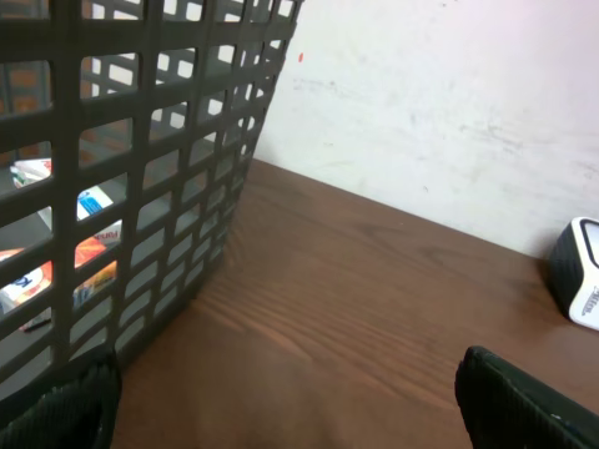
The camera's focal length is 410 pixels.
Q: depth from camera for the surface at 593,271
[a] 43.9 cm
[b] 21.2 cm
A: [a] 43.9 cm
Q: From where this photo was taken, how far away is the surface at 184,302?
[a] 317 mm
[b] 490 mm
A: [a] 317 mm
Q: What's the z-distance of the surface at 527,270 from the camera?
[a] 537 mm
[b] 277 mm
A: [a] 537 mm
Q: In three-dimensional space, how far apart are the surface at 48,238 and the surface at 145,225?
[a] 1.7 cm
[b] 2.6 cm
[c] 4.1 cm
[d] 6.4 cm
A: [d] 6.4 cm
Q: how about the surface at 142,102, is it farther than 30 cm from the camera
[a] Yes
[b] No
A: [b] No
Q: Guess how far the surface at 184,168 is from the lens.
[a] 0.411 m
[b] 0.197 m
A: [b] 0.197 m
